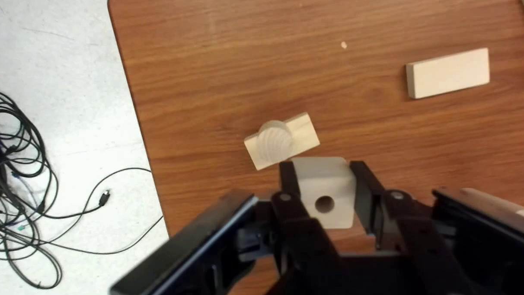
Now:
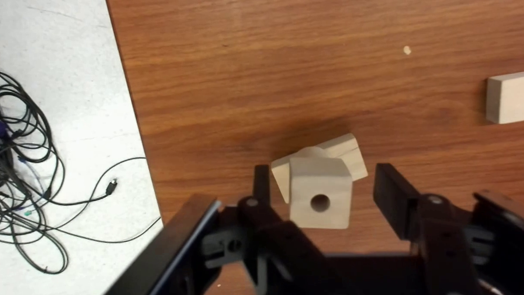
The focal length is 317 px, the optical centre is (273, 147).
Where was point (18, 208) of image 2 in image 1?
[12, 224]
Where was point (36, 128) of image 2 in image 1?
[30, 143]
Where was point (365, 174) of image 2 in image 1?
[317, 143]
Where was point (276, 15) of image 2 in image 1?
[243, 21]
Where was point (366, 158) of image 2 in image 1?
[319, 132]
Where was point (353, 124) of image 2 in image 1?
[308, 105]
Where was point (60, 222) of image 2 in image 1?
[54, 236]
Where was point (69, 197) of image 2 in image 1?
[62, 210]
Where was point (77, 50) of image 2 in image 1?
[70, 68]
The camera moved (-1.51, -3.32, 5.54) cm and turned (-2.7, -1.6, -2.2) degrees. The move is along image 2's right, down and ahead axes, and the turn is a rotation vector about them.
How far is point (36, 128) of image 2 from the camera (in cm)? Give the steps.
Same point in image 1: (30, 143)
Lens distortion: small
Without the rotation = (30, 143) rotated by (2.7, 1.6, 2.2) degrees = (44, 119)
Parallax in y = 119 - 128 = -9 px, too small to triangulate
Depth ≈ 101.6 cm
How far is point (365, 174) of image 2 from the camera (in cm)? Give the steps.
Same point in image 1: (317, 143)
Lens distortion: small
Without the rotation = (317, 143) rotated by (2.7, 1.6, 2.2) degrees = (327, 130)
Parallax in y = 130 - 174 = -44 px
Pixels from centre = 130 - 147 = -17 px
Depth = (focal length × move down - pixels from centre × move ahead) / parallax = (317 × (-3.32) - (-17) × 5.54) / (-44) = (-1052.44 - (-94.18)) / (-44) = -958.26 / (-44) = 21.8 cm
